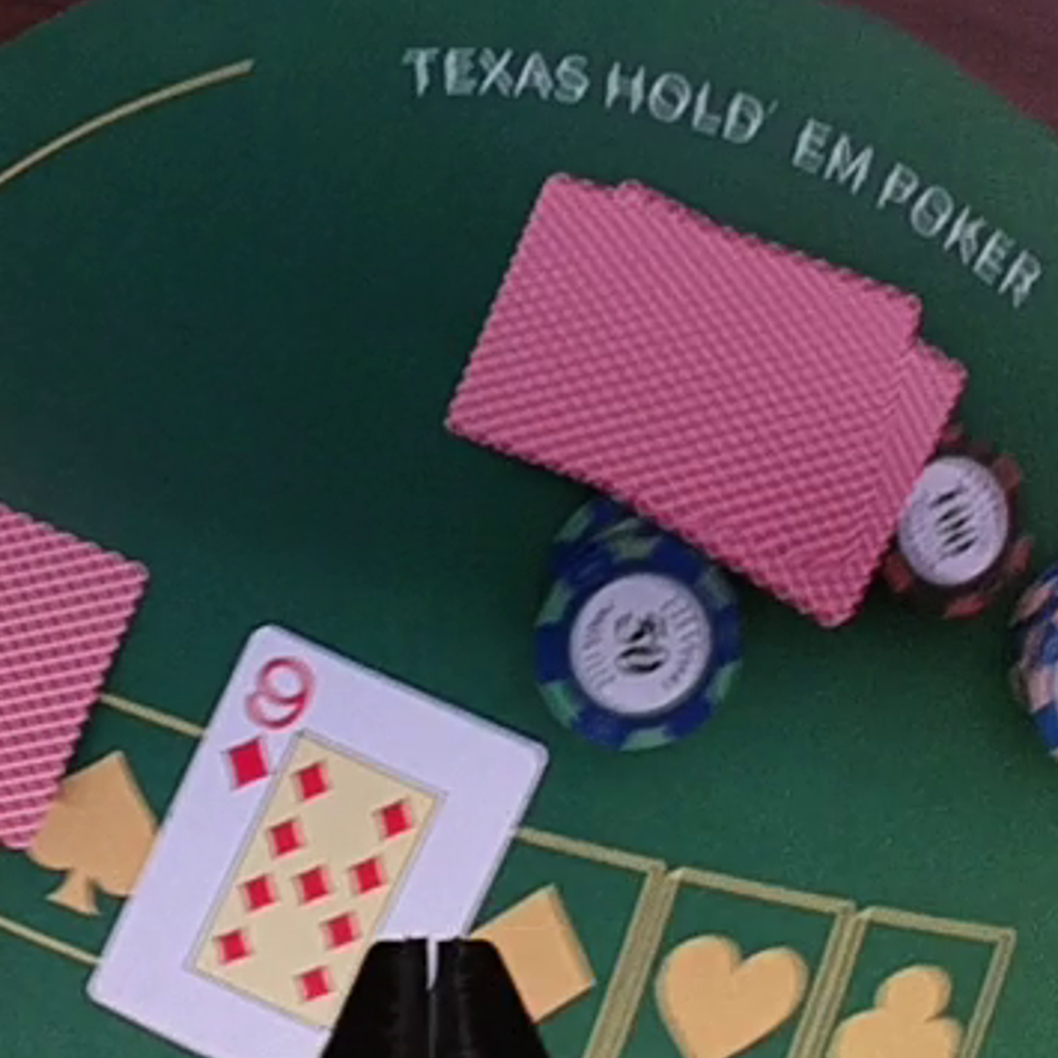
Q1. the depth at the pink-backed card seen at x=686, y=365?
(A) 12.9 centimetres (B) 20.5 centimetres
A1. B

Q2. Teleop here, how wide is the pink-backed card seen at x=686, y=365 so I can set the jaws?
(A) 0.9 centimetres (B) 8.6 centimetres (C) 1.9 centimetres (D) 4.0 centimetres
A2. B

